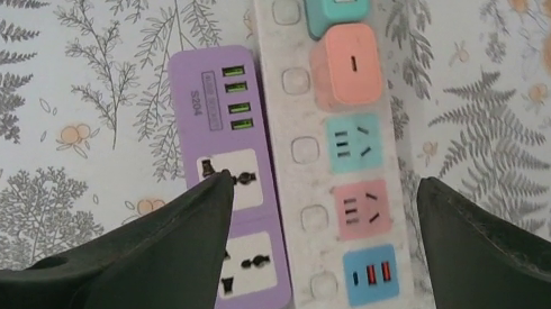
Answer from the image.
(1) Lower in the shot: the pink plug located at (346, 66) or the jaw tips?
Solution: the jaw tips
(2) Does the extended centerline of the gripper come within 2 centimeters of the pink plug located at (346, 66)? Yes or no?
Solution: no
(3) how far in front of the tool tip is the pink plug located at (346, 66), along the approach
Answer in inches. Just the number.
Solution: 3.6
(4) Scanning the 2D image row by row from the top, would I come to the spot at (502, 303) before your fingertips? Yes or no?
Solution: no
